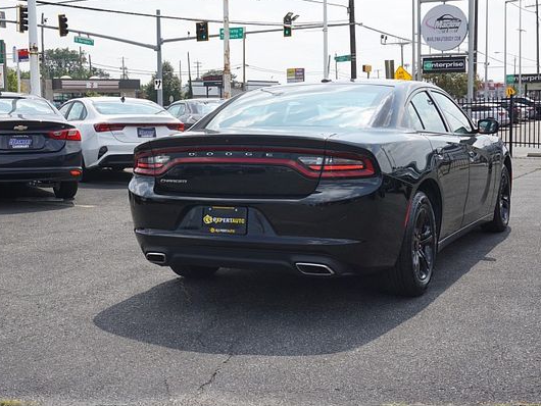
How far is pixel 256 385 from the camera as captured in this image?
3.83m

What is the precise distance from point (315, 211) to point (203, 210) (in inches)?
29.0

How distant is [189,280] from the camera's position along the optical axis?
600 centimetres

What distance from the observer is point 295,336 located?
460cm

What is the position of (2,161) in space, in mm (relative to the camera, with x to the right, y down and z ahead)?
(-3320, -512, 9837)

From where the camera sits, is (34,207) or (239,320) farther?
(34,207)

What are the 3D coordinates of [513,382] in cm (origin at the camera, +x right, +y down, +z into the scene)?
(115, 84, 382)

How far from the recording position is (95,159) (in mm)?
12840

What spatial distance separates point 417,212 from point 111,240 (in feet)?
11.4

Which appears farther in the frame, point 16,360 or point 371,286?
point 371,286

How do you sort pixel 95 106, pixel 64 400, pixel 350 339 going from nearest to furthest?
pixel 64 400, pixel 350 339, pixel 95 106

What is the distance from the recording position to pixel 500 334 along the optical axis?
4586mm

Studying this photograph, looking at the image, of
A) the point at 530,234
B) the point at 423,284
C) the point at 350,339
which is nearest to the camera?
the point at 350,339

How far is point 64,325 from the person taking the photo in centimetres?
485

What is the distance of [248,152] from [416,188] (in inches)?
46.7

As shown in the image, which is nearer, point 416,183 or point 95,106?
point 416,183

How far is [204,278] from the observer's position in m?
6.01

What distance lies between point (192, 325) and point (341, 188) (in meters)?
1.22

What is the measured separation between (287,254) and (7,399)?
182 centimetres

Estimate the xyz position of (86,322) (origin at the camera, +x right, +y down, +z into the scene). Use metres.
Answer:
(-1.13, 0.74, 4.90)

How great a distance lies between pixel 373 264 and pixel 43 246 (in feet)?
12.1

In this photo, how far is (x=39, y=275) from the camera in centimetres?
615

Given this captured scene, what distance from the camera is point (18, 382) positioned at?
3.89 m
